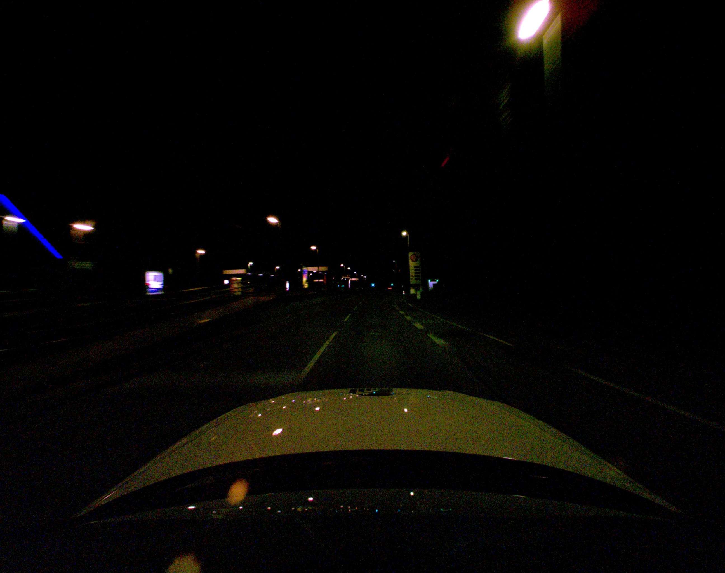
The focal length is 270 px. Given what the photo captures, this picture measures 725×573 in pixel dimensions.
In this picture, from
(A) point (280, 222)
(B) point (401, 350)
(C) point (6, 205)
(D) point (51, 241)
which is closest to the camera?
(B) point (401, 350)

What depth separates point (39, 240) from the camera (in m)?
30.4

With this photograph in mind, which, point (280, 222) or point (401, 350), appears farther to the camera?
point (280, 222)

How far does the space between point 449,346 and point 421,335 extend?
155cm

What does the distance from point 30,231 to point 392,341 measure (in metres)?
44.3

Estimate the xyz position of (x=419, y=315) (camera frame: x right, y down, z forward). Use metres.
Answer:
(2.70, 1.54, 14.00)

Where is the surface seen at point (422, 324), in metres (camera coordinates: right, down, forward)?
(2.12, 1.50, 10.46)

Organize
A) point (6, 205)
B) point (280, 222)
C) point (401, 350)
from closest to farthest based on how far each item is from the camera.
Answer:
1. point (401, 350)
2. point (280, 222)
3. point (6, 205)

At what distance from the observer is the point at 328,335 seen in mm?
8453

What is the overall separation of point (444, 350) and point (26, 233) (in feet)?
149

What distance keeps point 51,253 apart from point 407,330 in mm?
44507

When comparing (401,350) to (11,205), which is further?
(11,205)

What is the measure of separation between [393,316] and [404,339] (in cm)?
649

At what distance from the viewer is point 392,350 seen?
6.32 m

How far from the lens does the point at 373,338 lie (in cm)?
769

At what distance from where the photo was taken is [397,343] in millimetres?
6973

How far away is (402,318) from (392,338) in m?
4.88

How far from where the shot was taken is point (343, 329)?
9634 mm

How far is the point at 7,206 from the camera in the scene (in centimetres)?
2783

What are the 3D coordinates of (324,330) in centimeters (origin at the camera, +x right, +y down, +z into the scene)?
(-149, 155, 937)

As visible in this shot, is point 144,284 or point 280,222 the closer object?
point 280,222

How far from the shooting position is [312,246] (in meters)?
24.6

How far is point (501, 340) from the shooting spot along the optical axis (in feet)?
22.2
